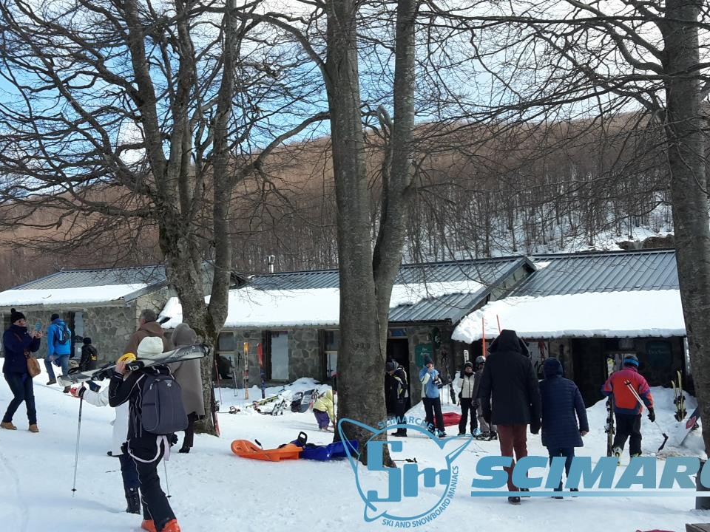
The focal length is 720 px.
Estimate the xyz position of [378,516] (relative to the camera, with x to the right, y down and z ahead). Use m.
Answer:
(0.19, 2.02, 5.79)

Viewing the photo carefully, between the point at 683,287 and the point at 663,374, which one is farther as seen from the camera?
the point at 663,374

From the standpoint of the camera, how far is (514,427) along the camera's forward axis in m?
7.09

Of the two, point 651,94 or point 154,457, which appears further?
point 651,94

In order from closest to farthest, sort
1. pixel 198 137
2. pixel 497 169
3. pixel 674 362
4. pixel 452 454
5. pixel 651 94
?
pixel 651 94 → pixel 497 169 → pixel 452 454 → pixel 198 137 → pixel 674 362

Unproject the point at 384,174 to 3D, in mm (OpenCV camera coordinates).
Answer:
(363, -1116, 8695)

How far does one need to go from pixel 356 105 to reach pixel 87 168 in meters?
4.26

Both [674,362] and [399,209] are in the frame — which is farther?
[674,362]

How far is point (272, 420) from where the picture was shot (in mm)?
16187

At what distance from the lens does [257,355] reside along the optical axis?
22.5m

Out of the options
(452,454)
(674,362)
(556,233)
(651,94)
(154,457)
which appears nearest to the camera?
(154,457)

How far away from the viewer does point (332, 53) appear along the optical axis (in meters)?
7.95

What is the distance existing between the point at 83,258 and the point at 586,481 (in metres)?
9.60

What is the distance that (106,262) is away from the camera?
13516 millimetres

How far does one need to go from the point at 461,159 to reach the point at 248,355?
1575 cm

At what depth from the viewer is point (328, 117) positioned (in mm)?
10031

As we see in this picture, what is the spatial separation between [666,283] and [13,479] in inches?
680

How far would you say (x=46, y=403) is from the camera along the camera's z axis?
39.7ft

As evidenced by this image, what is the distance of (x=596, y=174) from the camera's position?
6.93m

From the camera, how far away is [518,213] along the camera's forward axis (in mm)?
7297

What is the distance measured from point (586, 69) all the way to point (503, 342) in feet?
9.58

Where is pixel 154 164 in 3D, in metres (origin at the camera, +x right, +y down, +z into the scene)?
(-2.83, -1.44, 10.16)

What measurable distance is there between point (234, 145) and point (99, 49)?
2273 millimetres
